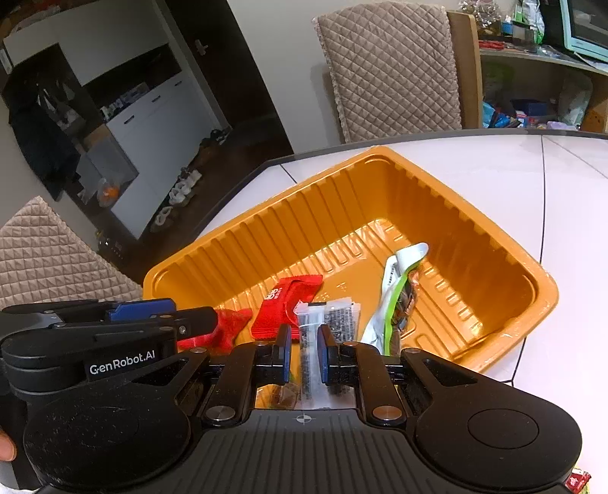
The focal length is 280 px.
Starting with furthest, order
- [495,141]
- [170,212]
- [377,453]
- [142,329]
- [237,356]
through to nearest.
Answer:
[170,212], [495,141], [142,329], [237,356], [377,453]

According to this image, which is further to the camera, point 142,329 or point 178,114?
point 178,114

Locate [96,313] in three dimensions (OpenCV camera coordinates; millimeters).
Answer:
(-149, 36, 163)

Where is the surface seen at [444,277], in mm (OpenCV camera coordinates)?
(119, 12, 220)

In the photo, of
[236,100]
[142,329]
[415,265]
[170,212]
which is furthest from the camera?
[236,100]

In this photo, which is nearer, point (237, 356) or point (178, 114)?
point (237, 356)

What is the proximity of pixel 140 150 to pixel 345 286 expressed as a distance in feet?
7.292

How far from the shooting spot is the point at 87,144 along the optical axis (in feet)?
5.078

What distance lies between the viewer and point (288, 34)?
0.857m

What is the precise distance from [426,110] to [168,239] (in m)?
1.765

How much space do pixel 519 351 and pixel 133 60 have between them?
2827mm

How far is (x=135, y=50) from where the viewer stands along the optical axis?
159.1 cm

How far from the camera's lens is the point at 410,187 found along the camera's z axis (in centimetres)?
22.9

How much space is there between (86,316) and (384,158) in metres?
0.281

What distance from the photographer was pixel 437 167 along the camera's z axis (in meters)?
0.318

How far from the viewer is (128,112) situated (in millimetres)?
1661

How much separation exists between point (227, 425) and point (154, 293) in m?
0.222

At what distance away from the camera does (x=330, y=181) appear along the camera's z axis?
0.842 ft

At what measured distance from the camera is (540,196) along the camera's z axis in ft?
0.776

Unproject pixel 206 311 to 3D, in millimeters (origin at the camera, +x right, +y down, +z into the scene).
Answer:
(-64, 31, 178)

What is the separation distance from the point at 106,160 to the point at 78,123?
402mm

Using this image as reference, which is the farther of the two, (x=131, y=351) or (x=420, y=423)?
(x=131, y=351)

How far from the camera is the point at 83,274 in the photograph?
2.126ft
